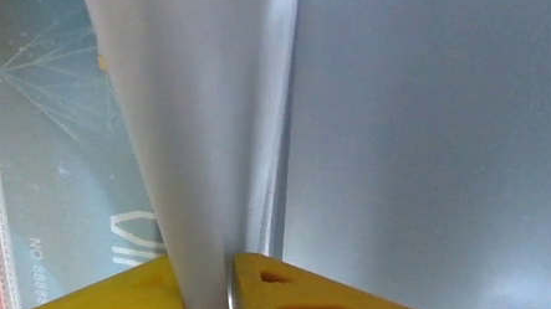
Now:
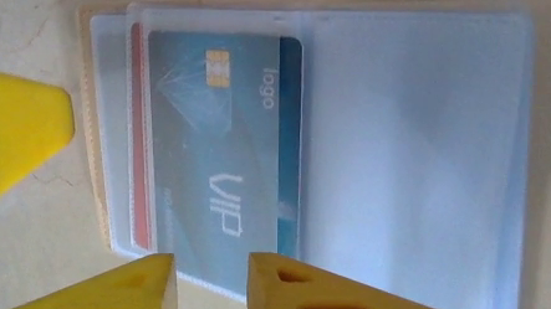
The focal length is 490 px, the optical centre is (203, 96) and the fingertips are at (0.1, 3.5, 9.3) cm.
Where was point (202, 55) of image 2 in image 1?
[86, 17]
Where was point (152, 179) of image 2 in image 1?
[3, 221]
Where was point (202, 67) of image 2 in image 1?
[88, 40]
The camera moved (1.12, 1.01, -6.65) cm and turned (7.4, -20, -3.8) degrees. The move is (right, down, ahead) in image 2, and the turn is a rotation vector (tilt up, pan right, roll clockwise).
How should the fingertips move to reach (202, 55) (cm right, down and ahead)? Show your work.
Same point in image 1: (86, 17)
Lens distortion: small
Without the rotation = (86, 17) rotated by (-7.4, 20, 3.8) degrees = (263, 81)
Shift in x = 263 - 202 = 61 px
Pixels from centre = 263 - 203 = 60 px
Depth = (focal length * move right - pixels from centre * move ahead) / shift = (490 * 1.12 - 60 * (-6.65)) / 61 = (548.8 - (-399)) / 61 = 947.8 / 61 = 15.5 cm
Right of the camera = (x - centre x) * depth / focal length = (202 - 203) * 15.5 / 490 = 0.0 cm
Down from the camera = (y - centre y) * depth / focal length = (55 - 96) * 15.5 / 490 = -1.3 cm
Offset = (right, down, depth) - fingertips = (0.0, -1.3, 15.5) - (0.1, 3.5, 9.3) = (-0.1, -4.8, 6.2) cm
If I closed now, would that point be between the fingertips? no
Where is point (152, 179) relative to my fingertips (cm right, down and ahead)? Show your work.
Same point in image 1: (3, 221)
Lens distortion: small
Without the rotation = (3, 221) rotated by (-7.4, 20, 3.8) degrees = (171, 271)
Shift in y = 271 - 179 = 92 px
Pixels from centre = 271 - 96 = 175 px
Depth = (focal length * move down - pixels from centre * move ahead) / shift = (490 * 1.01 - 175 * (-6.65)) / 92 = (494.9 - (-1163.75)) / 92 = 1658.65 / 92 = 18.0 cm
Right of the camera = (x - centre x) * depth / focal length = (152 - 203) * 18.0 / 490 = -1.9 cm
Down from the camera = (y - centre y) * depth / focal length = (179 - 96) * 18.0 / 490 = 3.0 cm
Offset = (right, down, depth) - fingertips = (-1.9, 3.0, 18.0) - (0.1, 3.5, 9.3) = (-2.0, -0.5, 8.7) cm
If I closed now, would that point be between the fingertips? no
